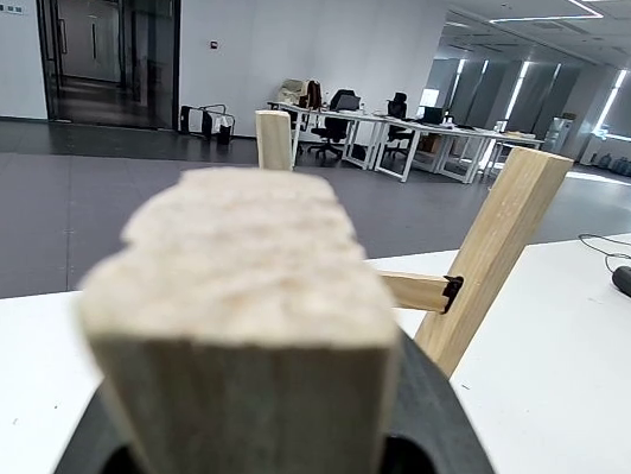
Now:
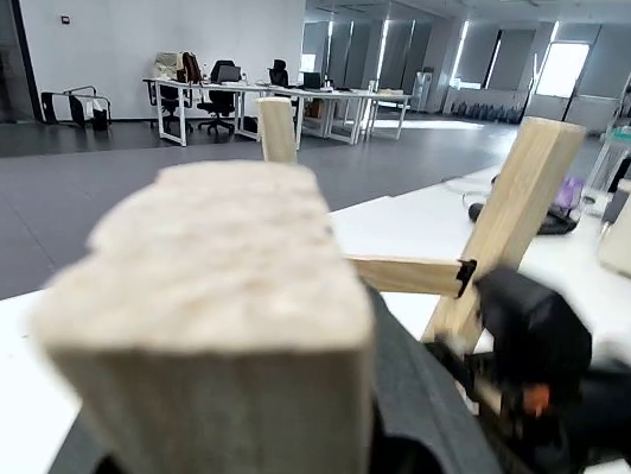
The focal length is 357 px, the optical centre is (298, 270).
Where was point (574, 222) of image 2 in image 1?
out of view
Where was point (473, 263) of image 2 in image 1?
moved
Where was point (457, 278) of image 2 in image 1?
moved
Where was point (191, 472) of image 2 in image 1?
on the gripper
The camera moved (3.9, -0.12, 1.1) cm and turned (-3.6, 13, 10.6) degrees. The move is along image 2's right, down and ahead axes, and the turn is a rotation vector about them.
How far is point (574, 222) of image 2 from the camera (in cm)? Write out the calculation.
Match in image 1: out of view, so can't triangulate
Estimated depth ≈ 80.3 cm
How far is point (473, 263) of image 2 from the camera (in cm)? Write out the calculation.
Match in image 1: it moved, so can't triangulate
Estimated depth ≈ 24.9 cm
